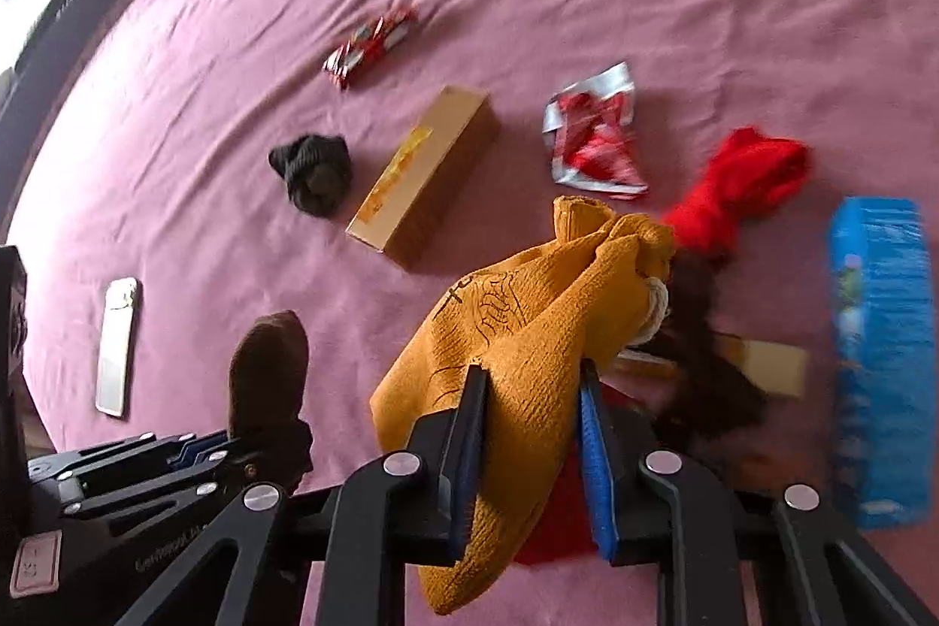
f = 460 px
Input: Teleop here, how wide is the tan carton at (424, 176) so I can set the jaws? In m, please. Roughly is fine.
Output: 0.05
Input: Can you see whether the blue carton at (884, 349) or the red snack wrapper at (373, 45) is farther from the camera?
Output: red snack wrapper
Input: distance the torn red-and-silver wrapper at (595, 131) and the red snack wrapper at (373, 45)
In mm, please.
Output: 228
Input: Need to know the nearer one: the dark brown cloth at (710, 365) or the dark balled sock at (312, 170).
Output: dark brown cloth
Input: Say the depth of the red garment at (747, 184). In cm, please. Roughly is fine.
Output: 23
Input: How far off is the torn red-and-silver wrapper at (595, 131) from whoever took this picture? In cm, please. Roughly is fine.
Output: 27
